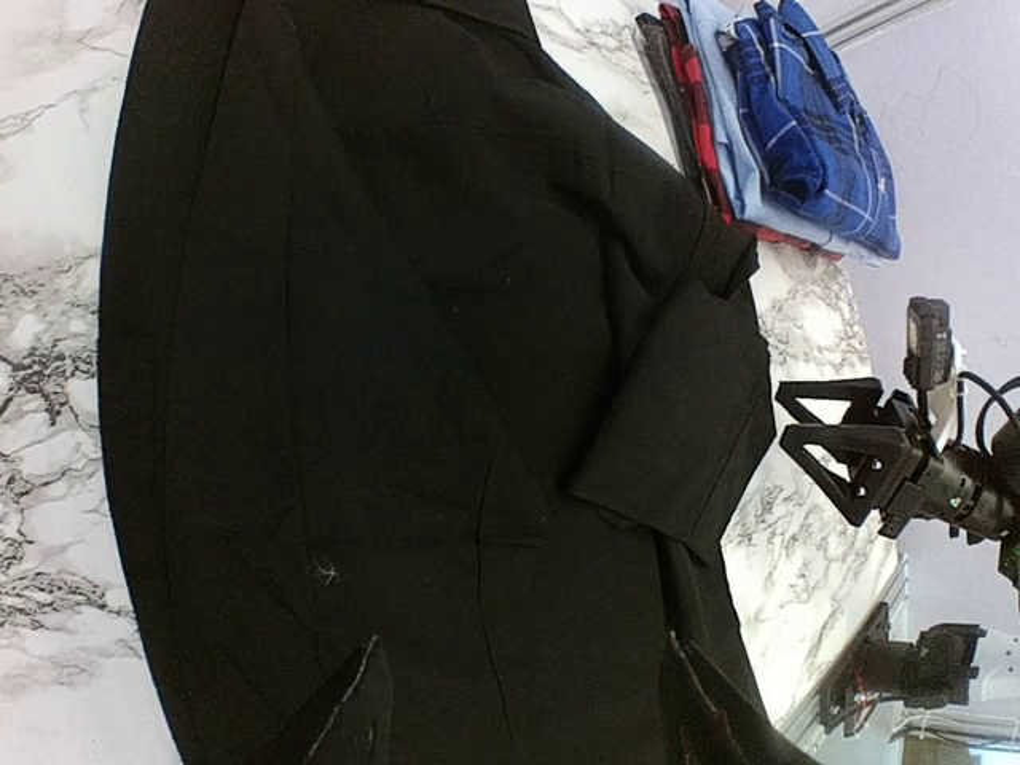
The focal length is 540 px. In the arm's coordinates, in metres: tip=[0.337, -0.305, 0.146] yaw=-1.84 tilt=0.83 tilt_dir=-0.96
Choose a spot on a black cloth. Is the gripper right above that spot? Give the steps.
Black cloth: pixel (434, 357)
Going straight down, the gripper lands at: (340, 576)
Offset right in the image: about 0.037 m
Offset up in the image: about 0.091 m
Image right, in the arm's axes = (cos(yaw), sin(yaw)) = (cos(-1.84), sin(-1.84)) = (-0.266, -0.964)
Image up, in the arm's axes = (-sin(yaw), cos(yaw)) = (0.964, -0.266)
Move = offset right * image right + offset up * image up = 0.037 * (-0.266, -0.964) + 0.091 * (0.964, -0.266) = (0.078, -0.060) m
Goal = tip + move = (0.337, -0.305) + (0.078, -0.060) = (0.415, -0.365) m
Length of the move = sqrt(0.078^2 + (-0.060)^2) = 0.098 m
Lined up (within 0.02 m)? 0.098 >= 0.02, so no
